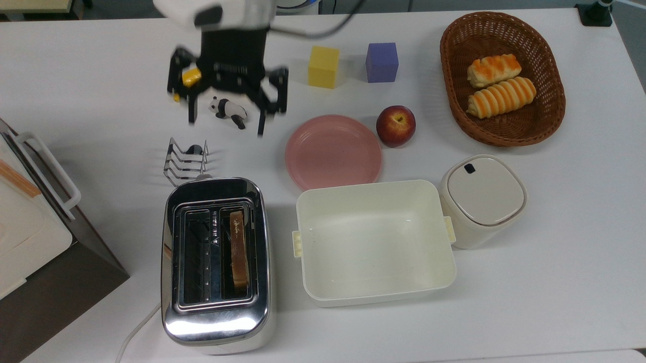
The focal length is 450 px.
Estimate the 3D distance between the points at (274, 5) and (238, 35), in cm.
5.1
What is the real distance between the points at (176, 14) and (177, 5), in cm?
0.9
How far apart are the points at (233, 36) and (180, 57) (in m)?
0.087
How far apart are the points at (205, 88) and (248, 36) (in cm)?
10.1
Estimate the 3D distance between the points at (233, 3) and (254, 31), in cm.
4.9
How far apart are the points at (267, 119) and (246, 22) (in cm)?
15.3
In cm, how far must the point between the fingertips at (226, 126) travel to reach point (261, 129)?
5.2
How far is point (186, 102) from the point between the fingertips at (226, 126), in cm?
6.2
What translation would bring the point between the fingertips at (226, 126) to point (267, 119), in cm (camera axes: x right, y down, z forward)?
5.9, -0.7, -1.7
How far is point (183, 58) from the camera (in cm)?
54.1
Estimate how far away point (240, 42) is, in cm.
49.6
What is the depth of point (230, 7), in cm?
45.4
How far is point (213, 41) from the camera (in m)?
0.500
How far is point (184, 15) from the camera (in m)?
0.430
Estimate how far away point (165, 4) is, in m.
0.442
